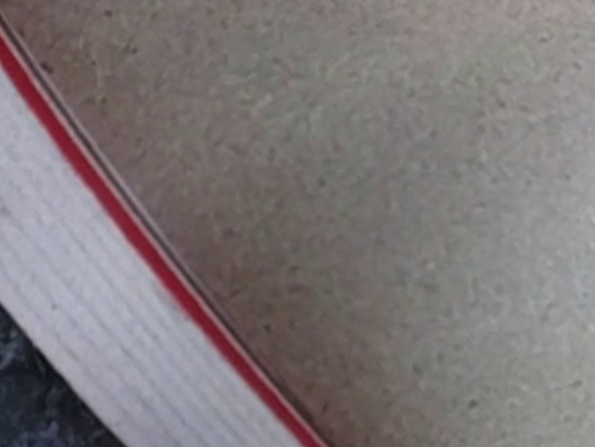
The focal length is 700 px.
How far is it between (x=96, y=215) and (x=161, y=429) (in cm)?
2.4

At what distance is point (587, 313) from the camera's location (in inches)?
3.32

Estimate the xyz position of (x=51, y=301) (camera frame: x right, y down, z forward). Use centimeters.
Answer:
(-2.6, 0.8, 7.0)

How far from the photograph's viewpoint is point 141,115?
0.074 m

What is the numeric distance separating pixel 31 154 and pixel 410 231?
0.043 m

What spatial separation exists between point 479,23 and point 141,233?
0.045 meters

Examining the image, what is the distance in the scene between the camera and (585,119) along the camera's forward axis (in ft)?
0.261

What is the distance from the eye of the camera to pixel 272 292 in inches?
3.12

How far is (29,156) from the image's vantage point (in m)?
0.067

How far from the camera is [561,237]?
0.082m

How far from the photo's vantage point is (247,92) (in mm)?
75

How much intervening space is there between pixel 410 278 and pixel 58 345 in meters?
0.041

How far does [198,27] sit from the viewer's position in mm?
74

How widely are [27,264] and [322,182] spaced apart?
0.033 metres

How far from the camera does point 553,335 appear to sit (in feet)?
0.277

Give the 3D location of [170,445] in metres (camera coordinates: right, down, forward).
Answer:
(-0.014, 0.024, 0.073)

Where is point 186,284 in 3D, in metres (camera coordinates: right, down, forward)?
(-0.012, 0.007, 0.077)
